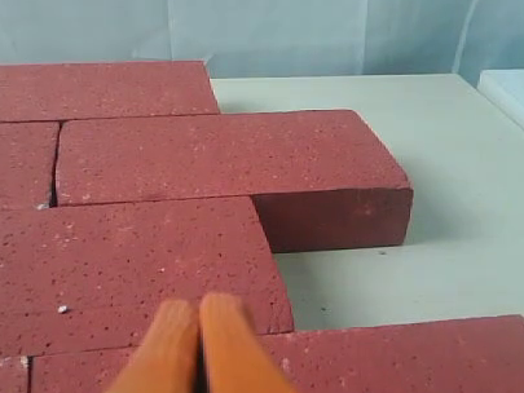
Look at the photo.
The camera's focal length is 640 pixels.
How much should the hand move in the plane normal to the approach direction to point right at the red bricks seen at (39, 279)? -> left 8.4 cm, then down 9.5 cm
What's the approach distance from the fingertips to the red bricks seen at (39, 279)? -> 19.3 cm
